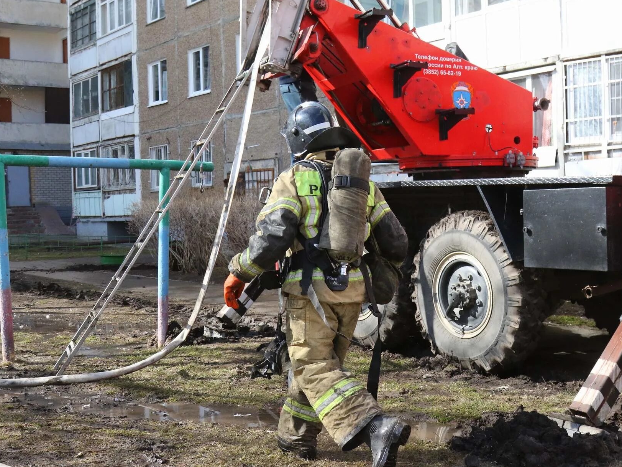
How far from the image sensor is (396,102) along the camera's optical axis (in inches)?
243

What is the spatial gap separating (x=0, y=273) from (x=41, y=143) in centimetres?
3057

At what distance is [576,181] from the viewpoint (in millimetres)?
4675

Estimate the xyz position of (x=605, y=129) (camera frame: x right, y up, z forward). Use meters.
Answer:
(4.97, 1.75, 12.71)

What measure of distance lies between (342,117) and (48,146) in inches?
1197

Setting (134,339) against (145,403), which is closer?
(145,403)

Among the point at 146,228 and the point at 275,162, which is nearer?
the point at 146,228

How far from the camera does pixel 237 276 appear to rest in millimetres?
3779

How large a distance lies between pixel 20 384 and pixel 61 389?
1.10ft

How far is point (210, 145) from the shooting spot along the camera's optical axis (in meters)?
22.4

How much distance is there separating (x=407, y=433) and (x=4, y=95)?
33.2 meters

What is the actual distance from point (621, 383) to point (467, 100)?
118 inches

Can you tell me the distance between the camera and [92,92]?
96.7 ft

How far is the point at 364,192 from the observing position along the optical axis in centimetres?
364

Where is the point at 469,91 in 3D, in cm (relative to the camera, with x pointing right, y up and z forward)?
(134, 120, 638)

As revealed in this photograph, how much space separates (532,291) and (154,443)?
8.71ft

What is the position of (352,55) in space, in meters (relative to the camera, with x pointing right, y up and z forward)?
(0.33, 1.42, 6.07)

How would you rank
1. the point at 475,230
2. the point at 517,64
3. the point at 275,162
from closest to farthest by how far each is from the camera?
1. the point at 475,230
2. the point at 517,64
3. the point at 275,162

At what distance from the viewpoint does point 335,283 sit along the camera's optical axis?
12.0ft

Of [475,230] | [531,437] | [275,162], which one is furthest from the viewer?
[275,162]

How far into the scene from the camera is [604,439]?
3640 mm

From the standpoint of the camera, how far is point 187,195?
14576 millimetres

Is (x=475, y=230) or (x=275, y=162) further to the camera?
(x=275, y=162)
